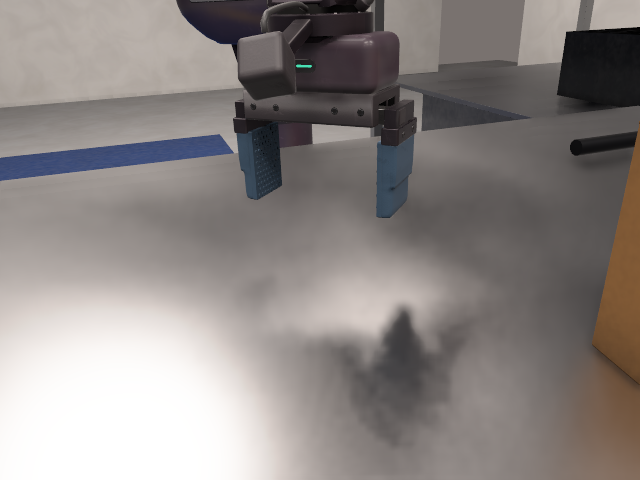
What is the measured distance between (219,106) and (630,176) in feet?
20.20

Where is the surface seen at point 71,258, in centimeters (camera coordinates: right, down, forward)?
(-20.8, 1.5, 43.4)

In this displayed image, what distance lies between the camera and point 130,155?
13.457 feet

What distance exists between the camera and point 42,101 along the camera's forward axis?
6.68 metres

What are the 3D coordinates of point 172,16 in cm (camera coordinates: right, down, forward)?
(-193.0, -292.5, 679.0)

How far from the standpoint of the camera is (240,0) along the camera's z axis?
3.250ft

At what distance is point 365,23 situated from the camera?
1.046 feet

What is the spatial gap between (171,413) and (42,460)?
59 mm

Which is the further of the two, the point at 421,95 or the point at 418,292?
the point at 421,95

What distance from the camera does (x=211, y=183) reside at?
608mm

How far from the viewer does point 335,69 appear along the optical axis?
317 mm

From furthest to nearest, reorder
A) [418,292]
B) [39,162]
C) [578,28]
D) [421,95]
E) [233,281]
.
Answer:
[421,95] → [39,162] → [578,28] → [233,281] → [418,292]

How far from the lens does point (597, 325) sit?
29.3 cm

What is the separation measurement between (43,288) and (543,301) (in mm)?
358

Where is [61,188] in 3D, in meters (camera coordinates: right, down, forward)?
(-0.304, -0.061, 0.611)

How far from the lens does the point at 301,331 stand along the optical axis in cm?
32.5

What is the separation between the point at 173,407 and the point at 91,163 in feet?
13.35

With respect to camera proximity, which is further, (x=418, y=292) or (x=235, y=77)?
(x=235, y=77)

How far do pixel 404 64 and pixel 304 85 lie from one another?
8296 mm

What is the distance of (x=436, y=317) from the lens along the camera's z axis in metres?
0.33

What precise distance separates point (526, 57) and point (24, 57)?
6019 millimetres

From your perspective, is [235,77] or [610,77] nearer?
[610,77]

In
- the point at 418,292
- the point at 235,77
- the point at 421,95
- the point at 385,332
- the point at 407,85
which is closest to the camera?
the point at 385,332
